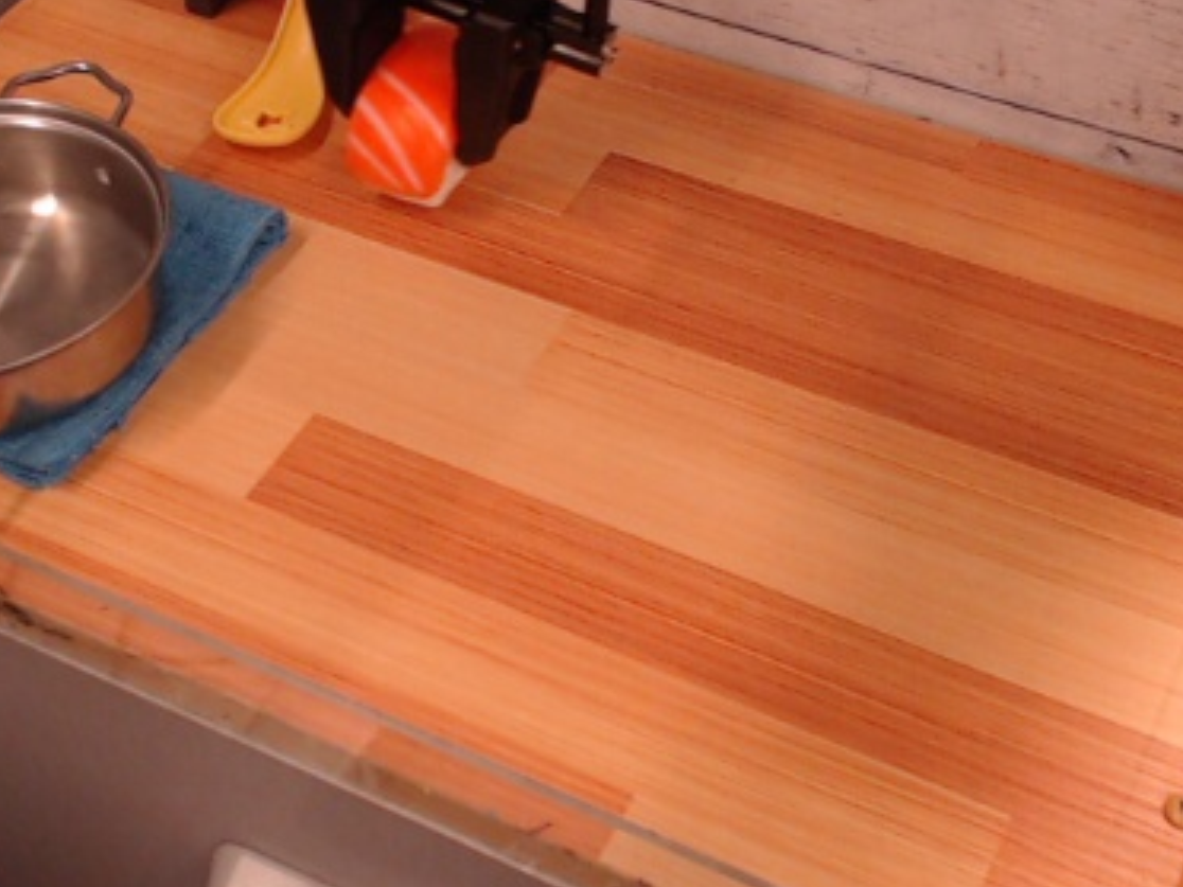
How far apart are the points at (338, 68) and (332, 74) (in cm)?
0.4
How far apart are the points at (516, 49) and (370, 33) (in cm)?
5.6
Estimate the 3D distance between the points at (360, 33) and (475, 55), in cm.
4.3
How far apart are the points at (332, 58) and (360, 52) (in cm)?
1.0
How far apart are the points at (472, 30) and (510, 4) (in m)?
0.01
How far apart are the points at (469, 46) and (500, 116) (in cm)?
2.2
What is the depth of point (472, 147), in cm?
50.8
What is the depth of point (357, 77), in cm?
52.1
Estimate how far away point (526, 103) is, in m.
0.52
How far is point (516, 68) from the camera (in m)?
0.48
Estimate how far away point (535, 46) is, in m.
0.49
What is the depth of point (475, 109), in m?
0.50
